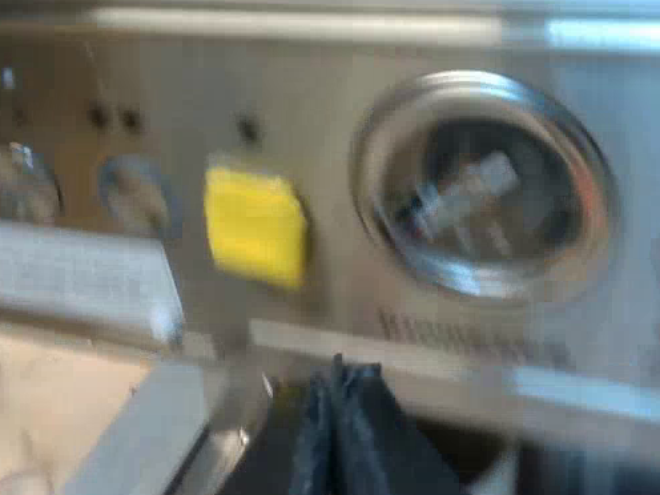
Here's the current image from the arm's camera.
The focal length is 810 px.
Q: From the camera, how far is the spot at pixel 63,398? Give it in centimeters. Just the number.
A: 52.0
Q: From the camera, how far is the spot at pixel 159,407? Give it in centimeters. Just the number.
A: 44.0
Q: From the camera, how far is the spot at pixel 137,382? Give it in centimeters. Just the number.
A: 52.2
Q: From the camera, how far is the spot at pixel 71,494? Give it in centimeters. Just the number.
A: 40.0
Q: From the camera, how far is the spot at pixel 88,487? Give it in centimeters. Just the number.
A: 40.2
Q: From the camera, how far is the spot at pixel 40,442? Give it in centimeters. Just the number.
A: 48.9
